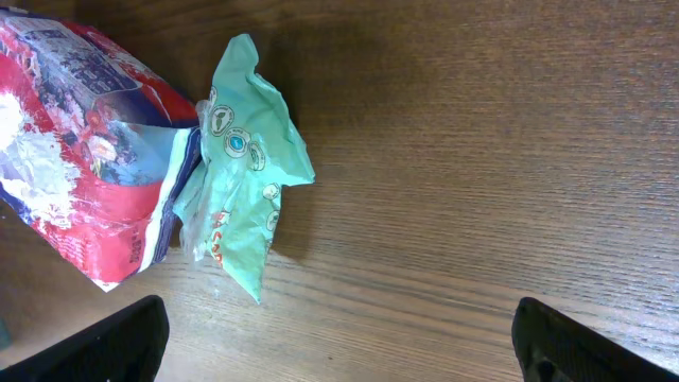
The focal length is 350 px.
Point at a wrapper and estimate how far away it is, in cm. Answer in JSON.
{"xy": [100, 134], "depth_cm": 16.5}
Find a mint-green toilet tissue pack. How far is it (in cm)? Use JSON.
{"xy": [253, 148], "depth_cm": 14.6}
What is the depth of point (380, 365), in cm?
21.0
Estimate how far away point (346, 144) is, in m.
0.178
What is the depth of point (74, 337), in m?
0.070
